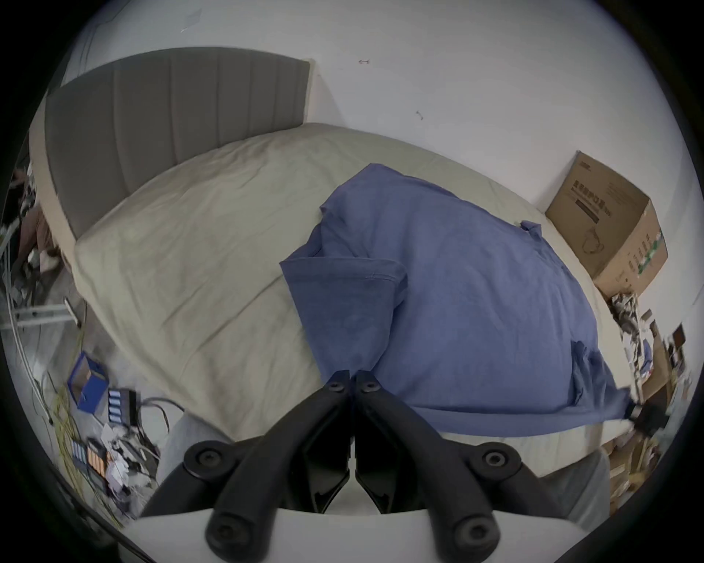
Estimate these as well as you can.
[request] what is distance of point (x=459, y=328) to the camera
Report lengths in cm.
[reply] The depth is 19.6 cm.
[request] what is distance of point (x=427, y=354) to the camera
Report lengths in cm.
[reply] The depth is 17.2 cm.
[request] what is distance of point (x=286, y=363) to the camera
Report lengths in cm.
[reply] The depth is 14.5 cm.
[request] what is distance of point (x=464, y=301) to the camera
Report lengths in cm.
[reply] The depth is 21.9 cm.
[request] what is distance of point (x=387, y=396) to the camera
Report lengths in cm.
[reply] The depth is 7.9 cm.
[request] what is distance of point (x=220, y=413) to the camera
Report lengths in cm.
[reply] The depth is 10.7 cm.
